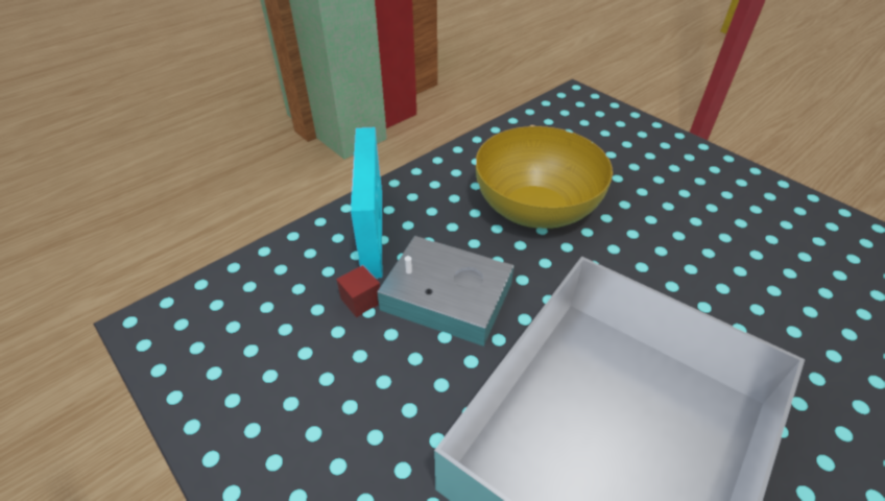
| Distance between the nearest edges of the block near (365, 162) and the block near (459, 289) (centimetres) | 2 |
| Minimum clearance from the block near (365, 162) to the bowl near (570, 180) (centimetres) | 11 |
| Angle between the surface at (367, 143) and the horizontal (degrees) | 0 |
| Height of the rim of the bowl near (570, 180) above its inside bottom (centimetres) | 6 |
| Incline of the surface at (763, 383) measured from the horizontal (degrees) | 90 |
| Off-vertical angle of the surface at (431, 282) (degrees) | 90 |
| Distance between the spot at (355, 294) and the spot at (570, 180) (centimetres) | 31 |
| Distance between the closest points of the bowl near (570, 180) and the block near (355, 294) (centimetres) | 16 |
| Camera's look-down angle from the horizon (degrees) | 45 |
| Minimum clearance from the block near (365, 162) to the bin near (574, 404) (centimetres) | 18 |
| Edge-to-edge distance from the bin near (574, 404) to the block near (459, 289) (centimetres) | 4 |
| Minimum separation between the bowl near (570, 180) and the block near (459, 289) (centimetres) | 6 |
